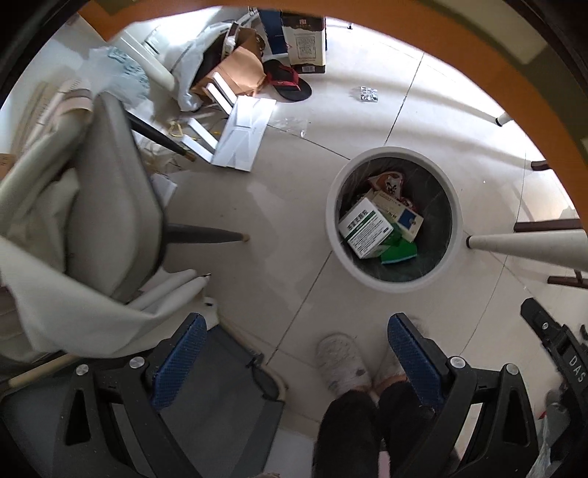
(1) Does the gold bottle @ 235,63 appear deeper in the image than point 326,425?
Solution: This photo doesn't show any gold bottle.
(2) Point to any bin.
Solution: 394,158
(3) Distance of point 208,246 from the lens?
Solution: Along the camera's viewing axis, point 208,246 is 66.3 centimeters out.
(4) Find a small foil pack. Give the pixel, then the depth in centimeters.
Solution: 369,93, 58.2 centimeters
